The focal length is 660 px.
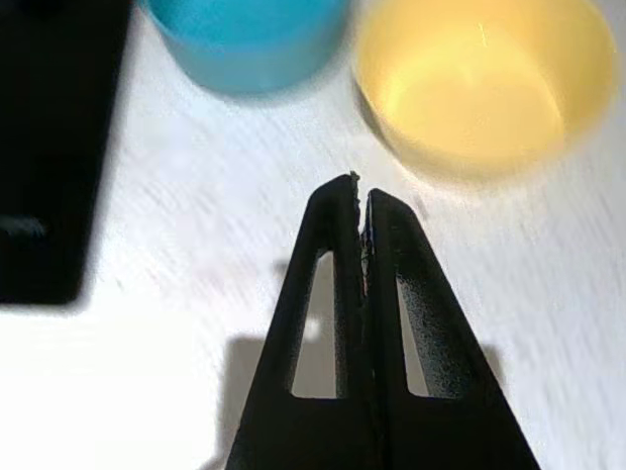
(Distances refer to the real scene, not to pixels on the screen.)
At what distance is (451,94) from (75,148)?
216 millimetres

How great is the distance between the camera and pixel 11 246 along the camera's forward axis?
1.144 ft

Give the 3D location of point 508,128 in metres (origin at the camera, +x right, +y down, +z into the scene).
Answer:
(0.104, -0.057, 0.353)

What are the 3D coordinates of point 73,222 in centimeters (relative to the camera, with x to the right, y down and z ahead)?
(-13.1, -0.7, 35.3)

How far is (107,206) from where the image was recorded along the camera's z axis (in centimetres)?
36.0

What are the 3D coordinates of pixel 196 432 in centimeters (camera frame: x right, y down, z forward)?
(-5.5, 9.3, 30.9)

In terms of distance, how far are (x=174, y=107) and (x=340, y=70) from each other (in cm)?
10.0

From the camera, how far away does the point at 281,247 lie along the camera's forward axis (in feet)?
1.124

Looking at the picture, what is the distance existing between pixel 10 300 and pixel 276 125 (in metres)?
0.171

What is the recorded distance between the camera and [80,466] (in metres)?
0.305

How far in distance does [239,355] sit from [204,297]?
0.036 metres

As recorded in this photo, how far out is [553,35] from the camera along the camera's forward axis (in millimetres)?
350

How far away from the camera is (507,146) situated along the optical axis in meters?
0.348

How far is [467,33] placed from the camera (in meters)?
0.373

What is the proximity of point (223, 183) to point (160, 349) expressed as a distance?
96mm

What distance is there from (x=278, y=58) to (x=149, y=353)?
16.7 centimetres

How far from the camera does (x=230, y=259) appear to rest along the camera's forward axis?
0.342 metres

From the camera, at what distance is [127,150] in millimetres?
373
